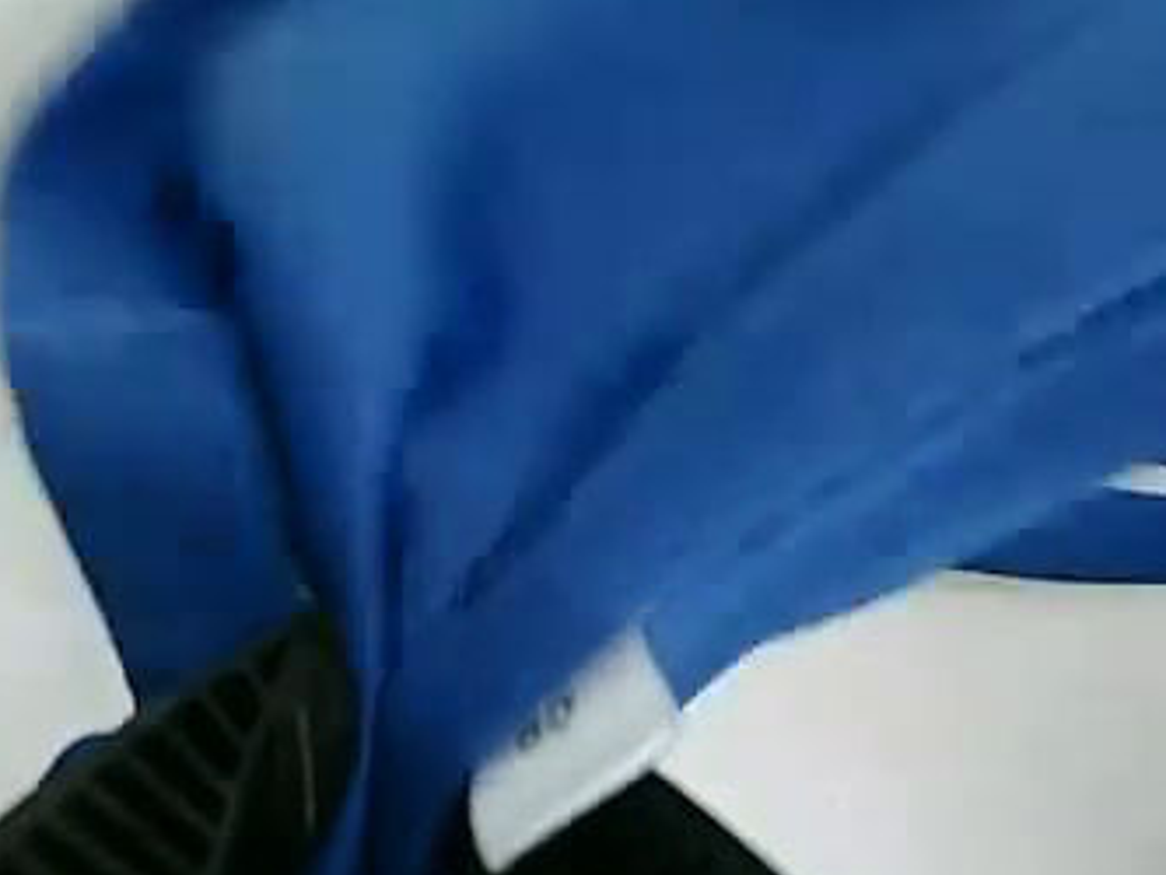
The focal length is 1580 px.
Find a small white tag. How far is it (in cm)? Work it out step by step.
Pixel: (572, 736)
Edges: (478, 845), (664, 675)
Span in the image = √((664 − 478)² + (845 − 675)²) = 252 px
Real span ≈ 1.8 cm
Distance from the camera = focal length × real span ÷ span in the image = 1580 × 1.8 ÷ 252 = 11.3 cm
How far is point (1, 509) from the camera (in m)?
0.19
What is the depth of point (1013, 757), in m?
0.22
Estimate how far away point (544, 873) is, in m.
0.10
